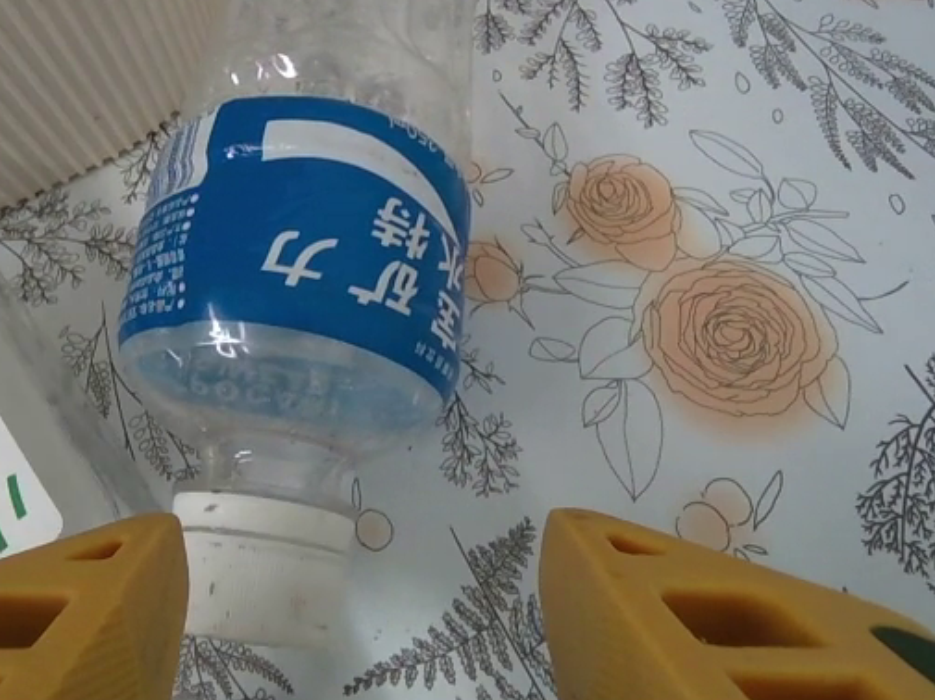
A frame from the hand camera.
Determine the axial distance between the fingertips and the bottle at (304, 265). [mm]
35
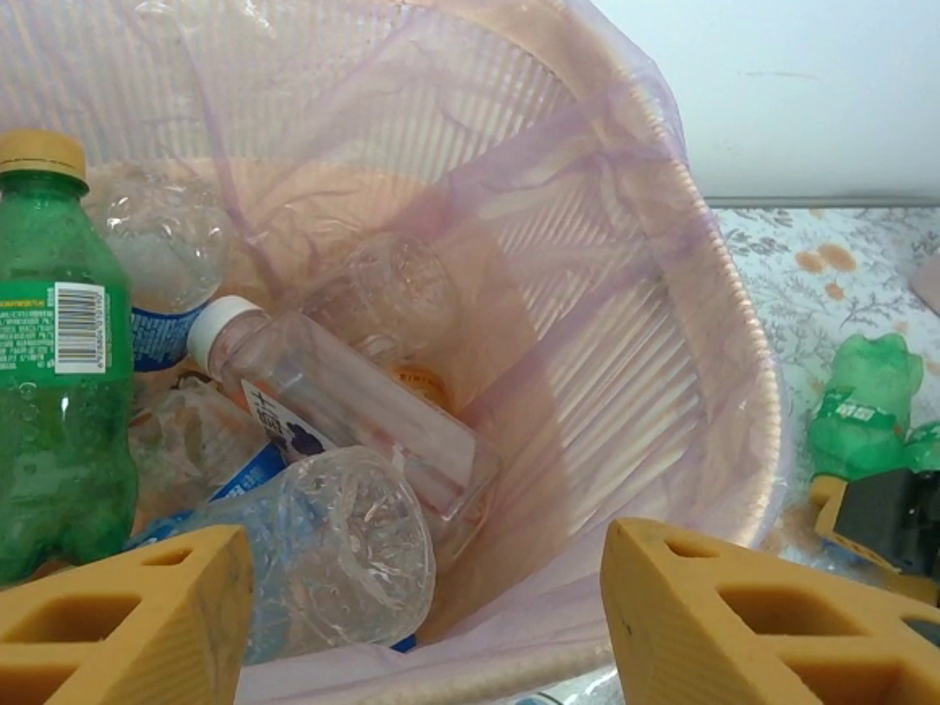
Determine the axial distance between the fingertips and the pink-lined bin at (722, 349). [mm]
74
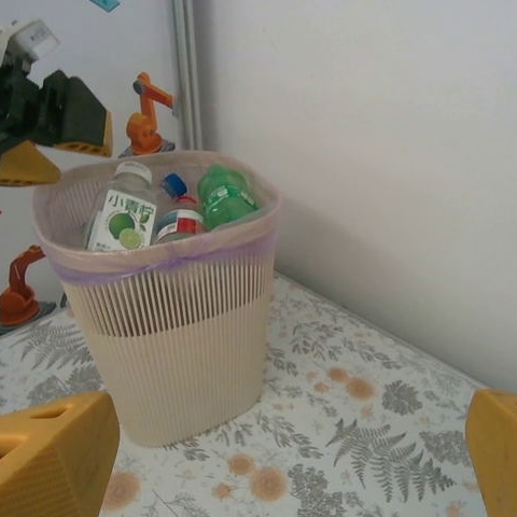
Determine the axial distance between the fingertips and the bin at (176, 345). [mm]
288
